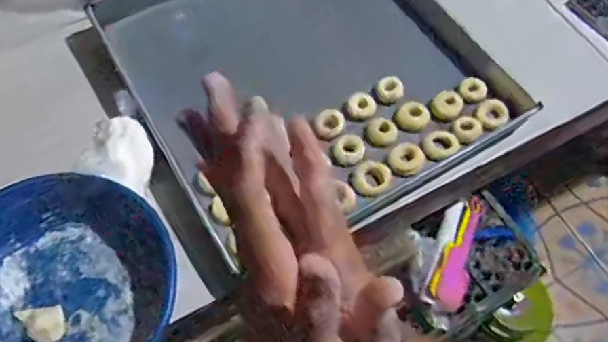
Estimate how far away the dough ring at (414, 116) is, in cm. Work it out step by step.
Edges: (393, 118), (430, 118)
Physical span ≈ 5.0 cm
Apparent span = 430 - 393 = 37 px
Focal length ≈ 530 px
Distance = focal length * physical span / apparent span = 530 * 5.0 / 37 = 71.6 cm
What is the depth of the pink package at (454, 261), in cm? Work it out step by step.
Edges: (474, 196), (443, 310)
Physical span ≈ 17.6 cm
Apparent span = sqrt((474 - 443)^2 + (310 - 196)^2) = 118 px
Distance = focal length * physical span / apparent span = 530 * 17.6 / 118 = 79.1 cm
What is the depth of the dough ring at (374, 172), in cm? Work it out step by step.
Edges: (349, 179), (391, 179)
Physical span ≈ 5.4 cm
Apparent span = 391 - 349 = 42 px
Distance = focal length * physical span / apparent span = 530 * 5.4 / 42 = 68.1 cm
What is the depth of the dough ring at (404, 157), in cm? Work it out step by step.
Edges: (386, 159), (425, 160)
Physical span ≈ 5.1 cm
Apparent span = sqrt((425 - 386)^2 + (160 - 159)^2) = 39 px
Distance = focal length * physical span / apparent span = 530 * 5.1 / 39 = 69.3 cm
